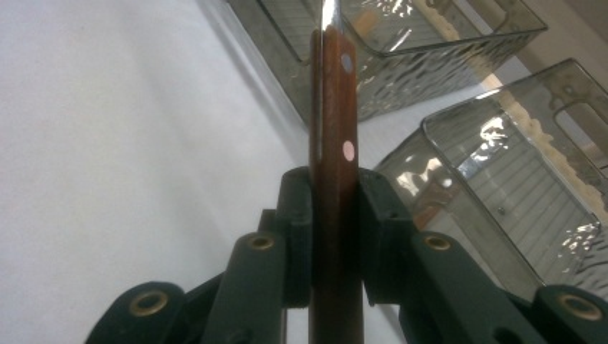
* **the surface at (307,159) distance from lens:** 8.2 inches
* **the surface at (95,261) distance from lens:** 5.3 inches
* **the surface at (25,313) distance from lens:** 4.7 inches
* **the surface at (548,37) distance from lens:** 47.6 inches
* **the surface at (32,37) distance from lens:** 6.8 inches
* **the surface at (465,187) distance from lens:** 5.3 inches
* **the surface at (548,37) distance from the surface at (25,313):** 64.1 inches
